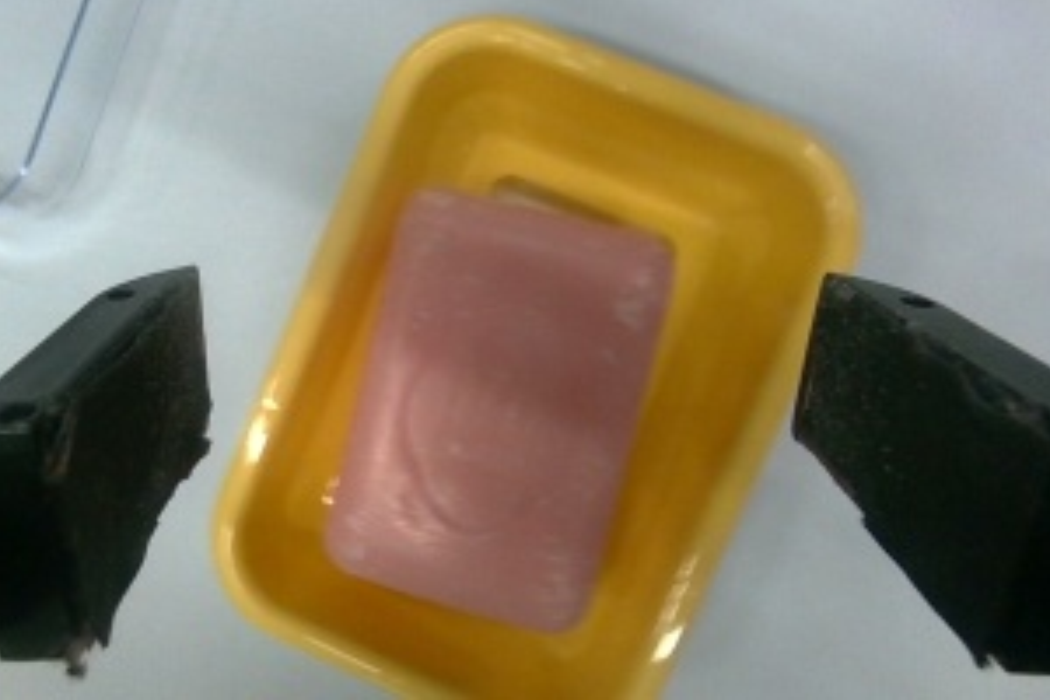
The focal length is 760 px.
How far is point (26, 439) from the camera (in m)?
0.062
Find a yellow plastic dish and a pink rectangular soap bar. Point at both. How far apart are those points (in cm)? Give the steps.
Yellow plastic dish: pixel (754, 211), depth ≈ 15.3 cm
Pink rectangular soap bar: pixel (502, 404), depth ≈ 13.8 cm
Difference across the image ≈ 6.4 cm
Depth difference = 15.3 − 13.8 = 1.5 cm
Total distance = √(difference across the image² + depth difference²) = √(6.4² + 1.5²) = 6.6 cm
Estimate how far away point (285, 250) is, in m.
0.185
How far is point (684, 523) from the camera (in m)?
0.145
